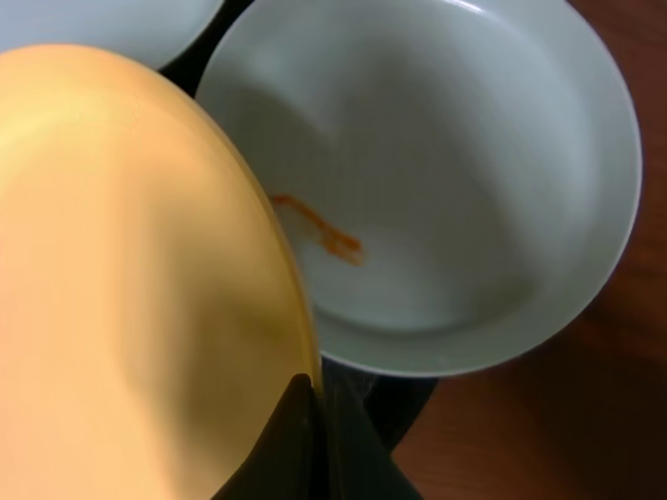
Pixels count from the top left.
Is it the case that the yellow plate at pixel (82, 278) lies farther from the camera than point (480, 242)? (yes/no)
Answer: No
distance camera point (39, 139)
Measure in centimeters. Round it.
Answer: Maybe 12 centimeters.
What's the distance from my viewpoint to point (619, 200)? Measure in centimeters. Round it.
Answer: I'd estimate 19 centimeters.
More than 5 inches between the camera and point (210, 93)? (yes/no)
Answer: Yes
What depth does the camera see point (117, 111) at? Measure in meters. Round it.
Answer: About 0.11 meters.
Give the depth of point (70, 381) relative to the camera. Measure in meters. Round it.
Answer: Close to 0.12 meters.
